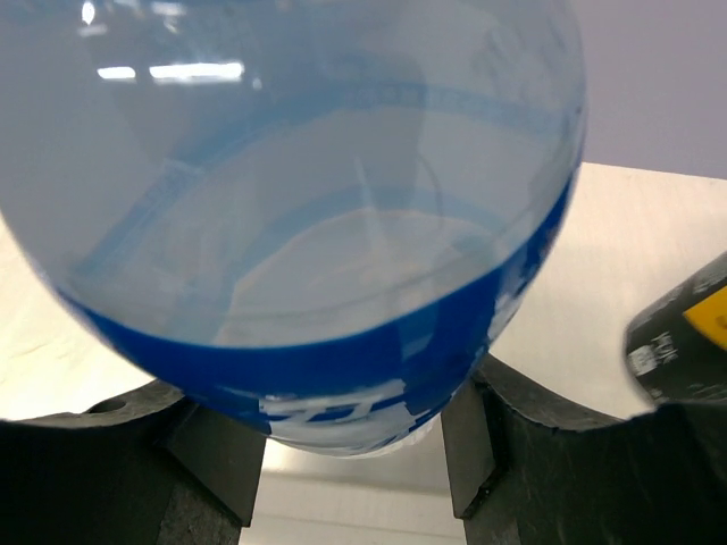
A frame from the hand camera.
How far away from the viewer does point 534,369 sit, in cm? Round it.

20 centimeters

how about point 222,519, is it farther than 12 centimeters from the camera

No

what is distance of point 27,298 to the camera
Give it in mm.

201 millimeters

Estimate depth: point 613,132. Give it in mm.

279 millimeters

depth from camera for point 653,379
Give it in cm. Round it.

19 centimeters

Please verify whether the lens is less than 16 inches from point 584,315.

Yes

